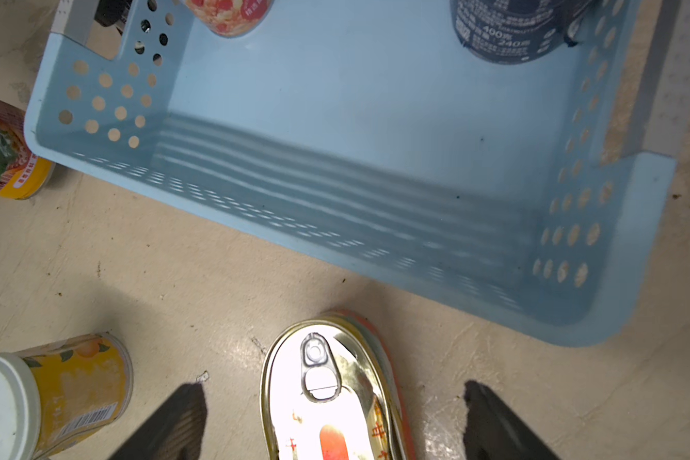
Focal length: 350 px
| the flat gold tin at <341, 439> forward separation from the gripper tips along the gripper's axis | 44 mm |
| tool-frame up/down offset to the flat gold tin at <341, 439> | down by 84 mm |
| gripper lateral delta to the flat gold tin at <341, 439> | right by 3 mm |
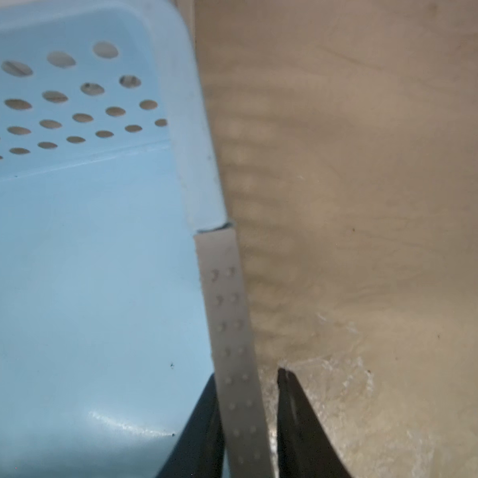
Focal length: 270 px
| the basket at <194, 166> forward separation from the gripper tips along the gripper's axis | 10 mm |
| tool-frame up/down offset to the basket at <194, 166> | up by 71 mm |
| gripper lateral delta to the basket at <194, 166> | left by 17 mm |
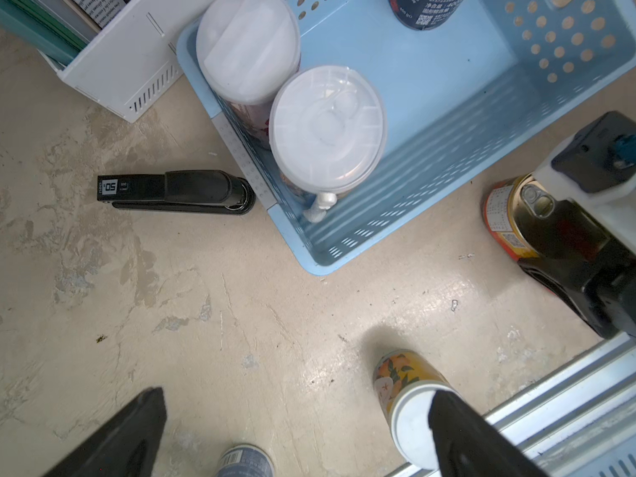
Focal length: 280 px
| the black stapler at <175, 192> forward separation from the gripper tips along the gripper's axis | 178 mm |
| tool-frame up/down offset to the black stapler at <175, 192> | up by 14 mm |
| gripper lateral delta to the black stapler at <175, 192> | left by 110 mm |
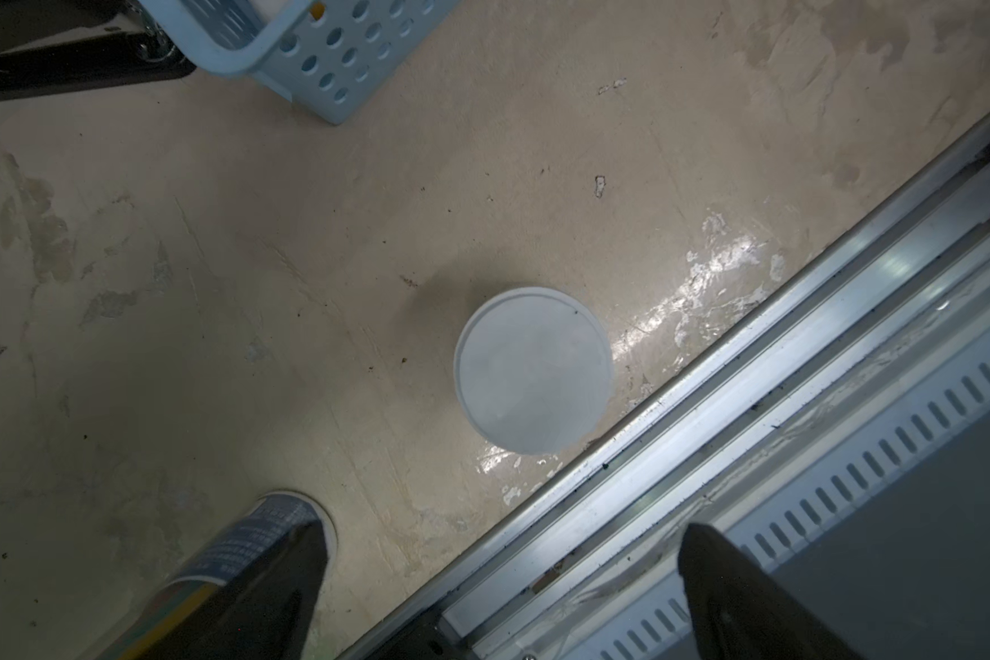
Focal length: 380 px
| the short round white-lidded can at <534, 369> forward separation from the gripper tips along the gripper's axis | 64 mm |
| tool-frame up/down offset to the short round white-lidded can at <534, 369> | up by 7 mm |
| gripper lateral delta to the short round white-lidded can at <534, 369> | right by 10 mm |
